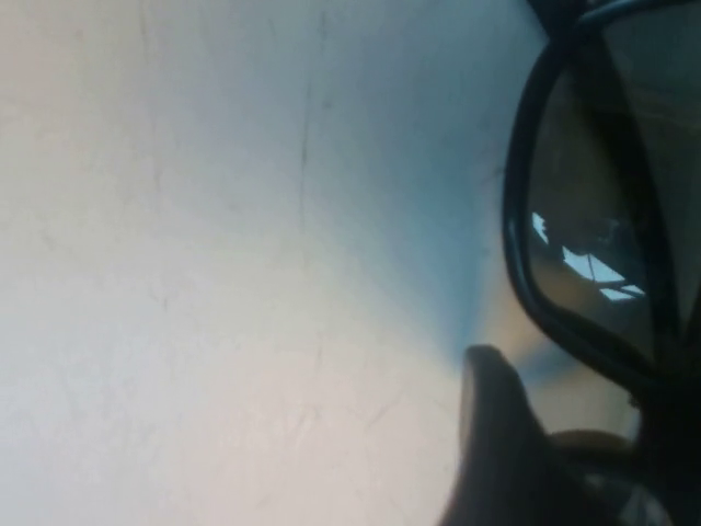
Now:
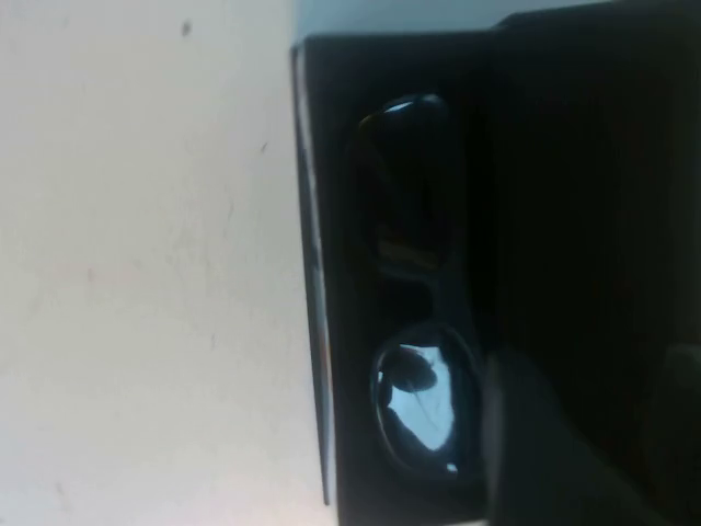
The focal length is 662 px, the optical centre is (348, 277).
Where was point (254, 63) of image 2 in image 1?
out of view
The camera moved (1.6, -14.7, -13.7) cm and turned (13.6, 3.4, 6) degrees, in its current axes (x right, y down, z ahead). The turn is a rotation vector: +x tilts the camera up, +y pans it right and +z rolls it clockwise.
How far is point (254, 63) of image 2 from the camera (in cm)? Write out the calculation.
Match in image 1: out of view, so can't triangulate
Depth by eye ≈ 23.0 cm
